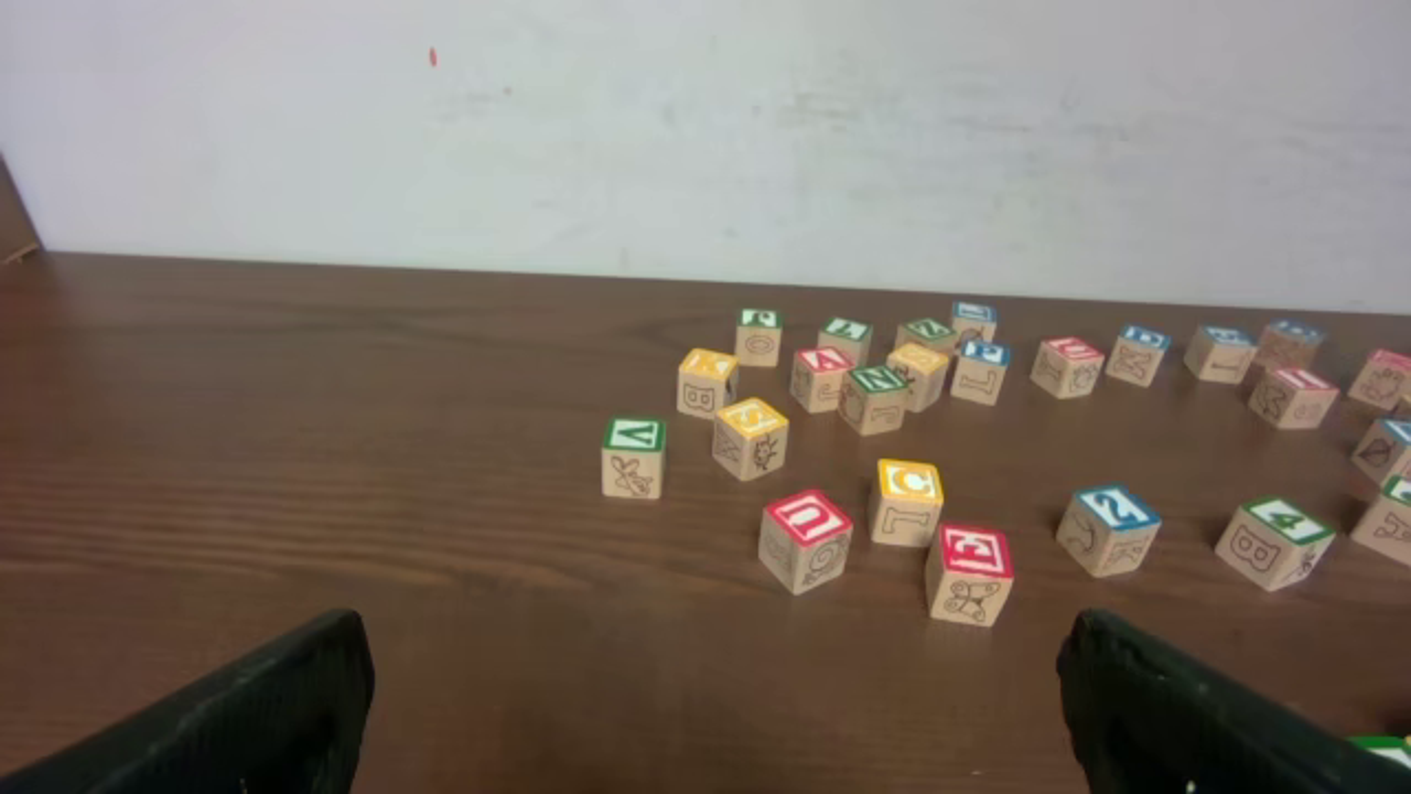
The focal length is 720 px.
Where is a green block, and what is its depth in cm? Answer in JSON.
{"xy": [633, 433], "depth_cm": 37.0}
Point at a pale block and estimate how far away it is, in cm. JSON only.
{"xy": [1275, 541], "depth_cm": 33.4}
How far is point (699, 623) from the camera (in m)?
0.307
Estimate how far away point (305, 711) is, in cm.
8.4
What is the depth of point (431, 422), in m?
0.422
